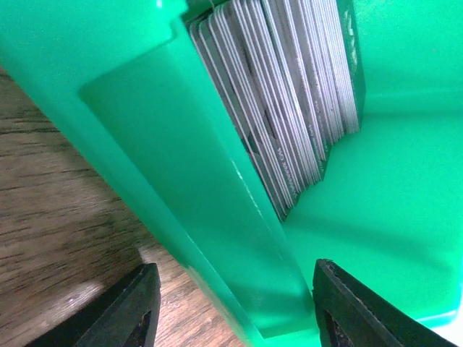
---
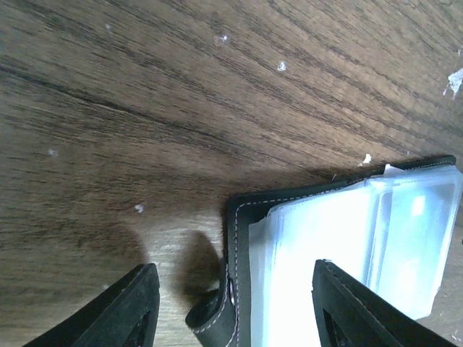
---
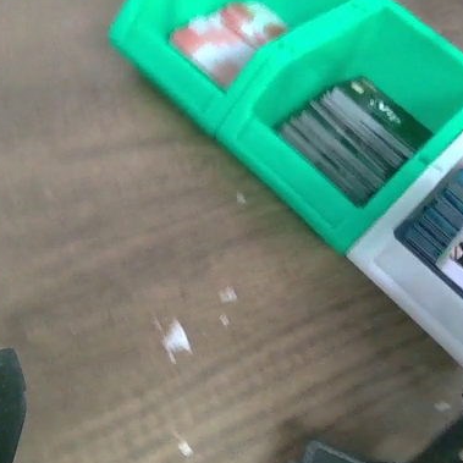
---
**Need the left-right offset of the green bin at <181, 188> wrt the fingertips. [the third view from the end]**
left: 1.2 cm

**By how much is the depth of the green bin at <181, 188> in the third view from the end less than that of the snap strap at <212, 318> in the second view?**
4.3 cm

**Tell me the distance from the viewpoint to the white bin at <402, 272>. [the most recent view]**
29.1 cm

